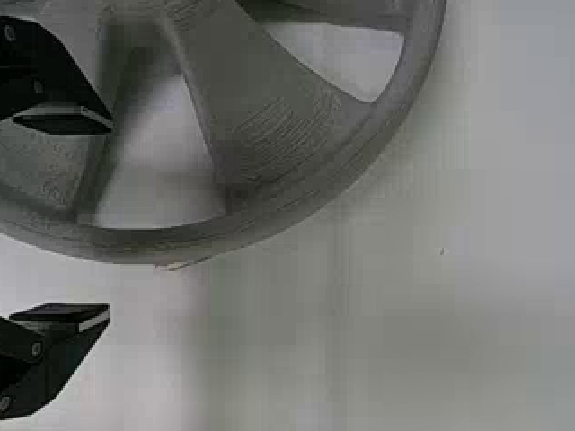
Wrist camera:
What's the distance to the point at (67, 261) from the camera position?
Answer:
Approximately 20.6 centimetres.
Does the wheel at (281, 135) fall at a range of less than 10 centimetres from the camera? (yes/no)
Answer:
No.
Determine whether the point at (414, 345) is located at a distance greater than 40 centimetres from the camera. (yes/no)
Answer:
No.
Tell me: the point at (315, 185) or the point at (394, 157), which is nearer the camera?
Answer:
Going with the point at (315, 185).
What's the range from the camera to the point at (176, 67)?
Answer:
21.6 centimetres, roughly.
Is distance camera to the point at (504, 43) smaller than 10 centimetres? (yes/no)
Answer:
No.
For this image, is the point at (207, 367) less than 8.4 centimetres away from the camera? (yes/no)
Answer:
No.
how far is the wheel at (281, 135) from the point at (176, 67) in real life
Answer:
roughly 7.6 centimetres
